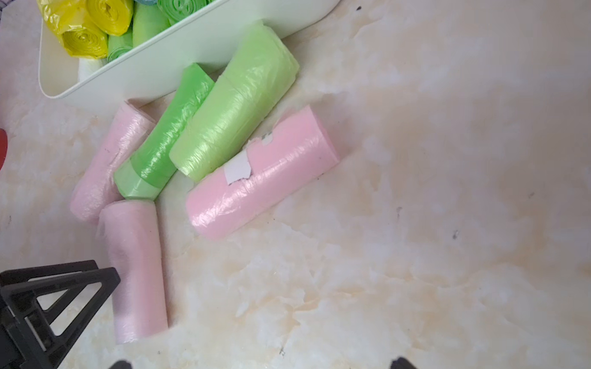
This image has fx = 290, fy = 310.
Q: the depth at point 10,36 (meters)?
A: The distance from the camera to point 10,36 is 0.533 meters.
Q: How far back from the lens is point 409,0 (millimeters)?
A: Relative to the camera, point 409,0 sits at a depth of 268 millimeters.
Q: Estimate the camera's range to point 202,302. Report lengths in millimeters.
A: The distance between the lens and point 202,302 is 270 millimeters.
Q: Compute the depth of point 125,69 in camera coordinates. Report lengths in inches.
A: The distance between the lens and point 125,69 is 10.8 inches.
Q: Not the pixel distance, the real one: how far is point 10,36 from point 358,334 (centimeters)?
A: The vector from point 10,36 to point 358,334 has a length of 80.0 centimeters.
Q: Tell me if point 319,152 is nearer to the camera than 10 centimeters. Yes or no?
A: no
